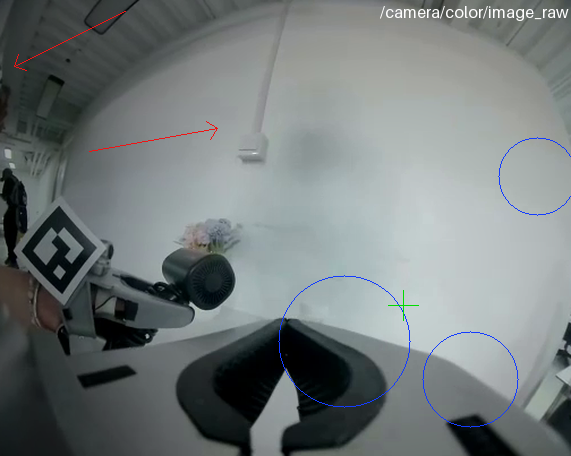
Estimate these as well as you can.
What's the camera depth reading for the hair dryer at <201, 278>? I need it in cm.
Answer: About 18.9cm.
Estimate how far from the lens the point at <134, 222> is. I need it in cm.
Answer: About 73.0cm.
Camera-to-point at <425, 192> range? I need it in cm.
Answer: About 45.4cm.
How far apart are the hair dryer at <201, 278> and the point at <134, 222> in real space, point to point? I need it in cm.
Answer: About 87.6cm.
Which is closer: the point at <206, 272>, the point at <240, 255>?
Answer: The point at <206, 272>.
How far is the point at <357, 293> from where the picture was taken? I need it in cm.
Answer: About 48.6cm.
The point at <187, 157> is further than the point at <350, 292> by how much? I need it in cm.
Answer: About 17.1cm.
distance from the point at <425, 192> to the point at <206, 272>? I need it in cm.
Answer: About 62.8cm.
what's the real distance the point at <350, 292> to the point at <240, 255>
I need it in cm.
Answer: About 38.5cm.
